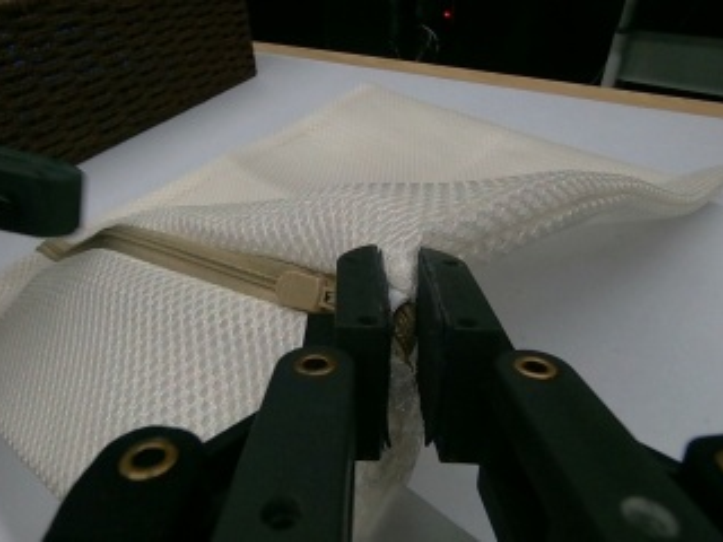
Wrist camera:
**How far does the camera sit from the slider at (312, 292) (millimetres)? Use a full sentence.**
The depth of the slider at (312, 292) is 124 mm.

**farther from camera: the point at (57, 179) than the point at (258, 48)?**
No.

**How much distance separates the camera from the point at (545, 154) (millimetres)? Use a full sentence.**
Along the camera's viewing axis, the point at (545, 154) is 352 mm out.

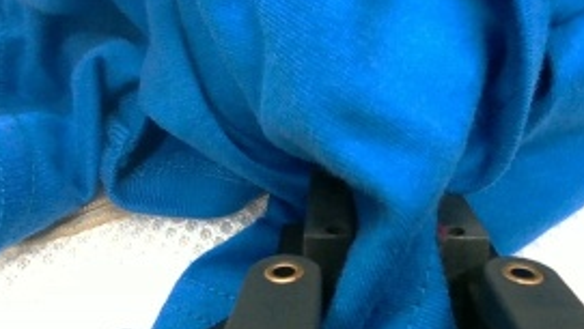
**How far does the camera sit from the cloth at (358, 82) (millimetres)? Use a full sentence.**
The depth of the cloth at (358, 82) is 74 mm.

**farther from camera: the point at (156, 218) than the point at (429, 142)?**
Yes.

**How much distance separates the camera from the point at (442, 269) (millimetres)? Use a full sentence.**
Along the camera's viewing axis, the point at (442, 269) is 79 mm out.

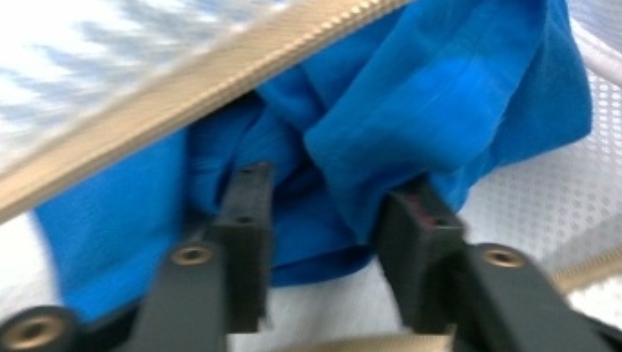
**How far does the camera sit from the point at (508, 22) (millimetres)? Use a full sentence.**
The depth of the point at (508, 22) is 89 mm.

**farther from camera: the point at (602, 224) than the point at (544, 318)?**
Yes.

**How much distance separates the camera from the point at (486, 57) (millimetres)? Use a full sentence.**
Along the camera's viewing axis, the point at (486, 57) is 87 mm out.

